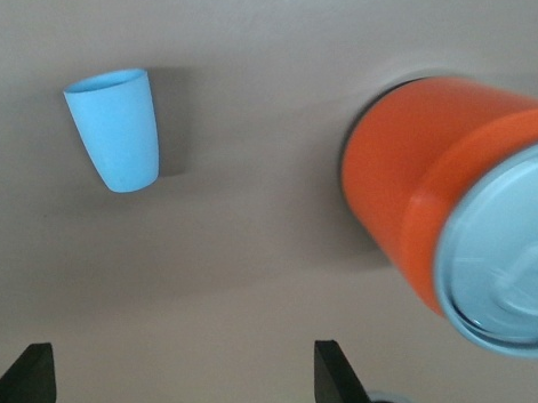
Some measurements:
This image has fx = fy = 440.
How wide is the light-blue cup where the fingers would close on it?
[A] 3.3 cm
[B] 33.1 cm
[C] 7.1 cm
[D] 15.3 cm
[C]
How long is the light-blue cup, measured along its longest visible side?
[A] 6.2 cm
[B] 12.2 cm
[B]
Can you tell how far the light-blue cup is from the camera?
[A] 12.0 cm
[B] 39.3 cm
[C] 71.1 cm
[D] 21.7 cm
[B]
